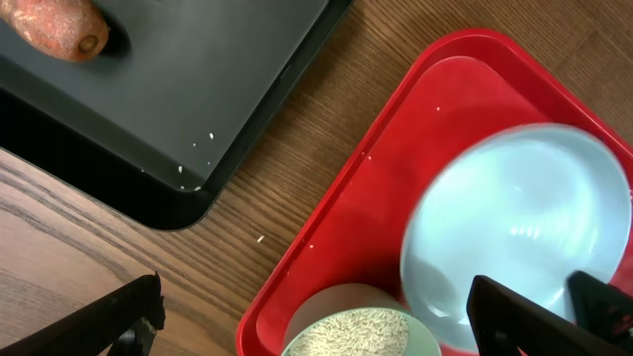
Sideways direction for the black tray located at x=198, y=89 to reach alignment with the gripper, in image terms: right.
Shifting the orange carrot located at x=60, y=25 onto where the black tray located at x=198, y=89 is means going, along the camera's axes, 4.9 centimeters to the right, 1.8 centimeters down and 4.6 centimeters forward.
